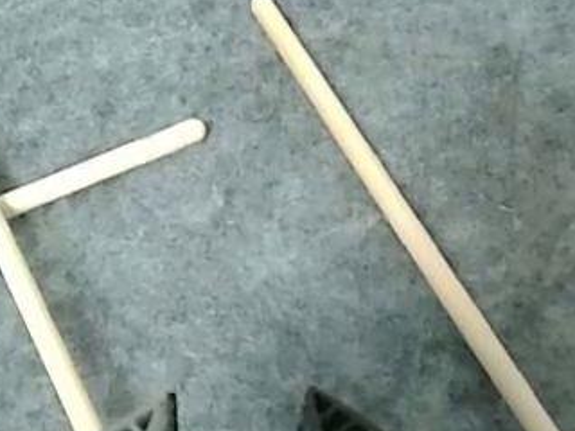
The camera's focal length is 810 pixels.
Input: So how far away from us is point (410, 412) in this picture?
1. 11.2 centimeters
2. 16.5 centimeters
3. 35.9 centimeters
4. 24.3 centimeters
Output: 2
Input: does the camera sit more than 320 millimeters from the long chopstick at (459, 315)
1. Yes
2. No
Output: 2
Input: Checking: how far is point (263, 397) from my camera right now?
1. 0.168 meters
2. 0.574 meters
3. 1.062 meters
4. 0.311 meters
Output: 1
